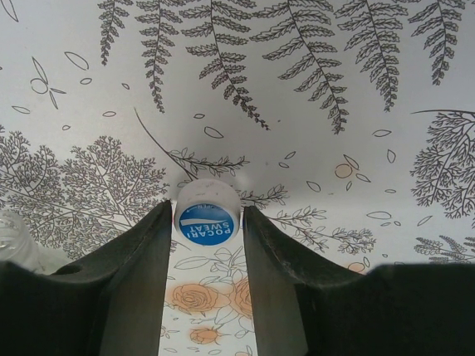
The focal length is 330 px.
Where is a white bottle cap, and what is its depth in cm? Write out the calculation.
Location: (208, 207)
Opposite edges: (207, 179), (207, 245)
Size in the image = 245 - 179 = 66 px
Real size ≈ 3.0 cm
Distance from the camera = focal length * real size / size in the image = 330 * 3.0 / 66 = 15.0 cm
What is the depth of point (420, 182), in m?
0.141
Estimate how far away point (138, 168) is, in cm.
14.9
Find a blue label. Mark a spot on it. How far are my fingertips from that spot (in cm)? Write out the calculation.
Where the fingertips would meet: at (207, 210), depth ≈ 14.9 cm
Blue label: at (206, 224), depth ≈ 14.4 cm
Ahead = object depth - fingertip depth = 14.4 - 14.9 = -0.5 cm
Right of the fingertips ≈ 0.0 cm
Down from the fingertips ≈ 0.5 cm
Straight-line distance = sqrt(ahead^2 + right^2 + down^2) = sqrt((-0.5)^2 + 0.0^2 + 0.5^2) = 0.7 cm
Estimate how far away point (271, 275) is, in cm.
7.9
